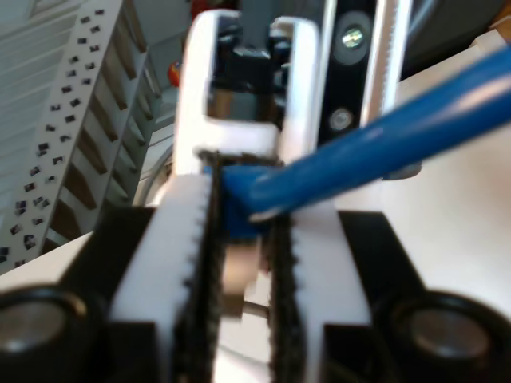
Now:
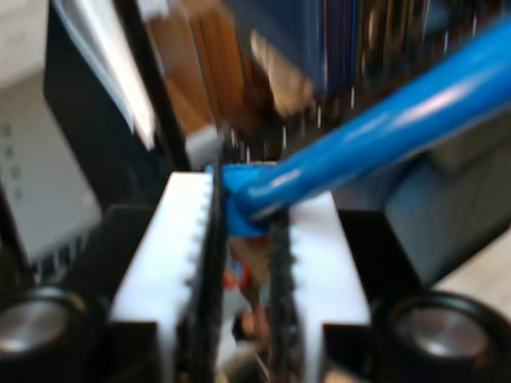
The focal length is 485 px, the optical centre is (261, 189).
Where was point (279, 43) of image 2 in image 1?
out of view
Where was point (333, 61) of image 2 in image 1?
out of view
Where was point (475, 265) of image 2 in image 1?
[435, 77]
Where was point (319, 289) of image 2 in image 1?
moved
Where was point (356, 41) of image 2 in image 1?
out of view
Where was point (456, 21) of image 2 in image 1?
out of view
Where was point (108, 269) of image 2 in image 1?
on the gripper
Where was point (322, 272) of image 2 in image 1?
moved
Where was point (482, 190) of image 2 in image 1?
out of view
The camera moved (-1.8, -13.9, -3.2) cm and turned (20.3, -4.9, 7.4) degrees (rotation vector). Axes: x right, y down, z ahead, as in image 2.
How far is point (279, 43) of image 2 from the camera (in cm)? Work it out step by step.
Same point in image 1: out of view, so can't triangulate
Depth ≈ 53.0 cm
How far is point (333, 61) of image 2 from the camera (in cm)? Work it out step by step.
Same point in image 1: out of view, so can't triangulate
Depth ≈ 50.0 cm
